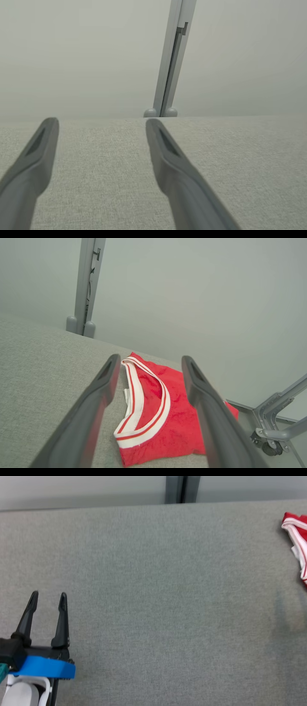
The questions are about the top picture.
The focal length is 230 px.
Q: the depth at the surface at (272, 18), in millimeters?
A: 699 millimeters.
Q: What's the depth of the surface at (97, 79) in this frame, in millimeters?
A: 623 millimeters.
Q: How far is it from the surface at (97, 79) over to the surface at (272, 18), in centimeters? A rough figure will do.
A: 52 centimeters.
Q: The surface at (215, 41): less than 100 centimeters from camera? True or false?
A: True.
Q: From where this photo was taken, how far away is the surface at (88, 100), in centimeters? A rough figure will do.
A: 64 centimeters.
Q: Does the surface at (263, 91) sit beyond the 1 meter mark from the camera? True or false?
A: False.
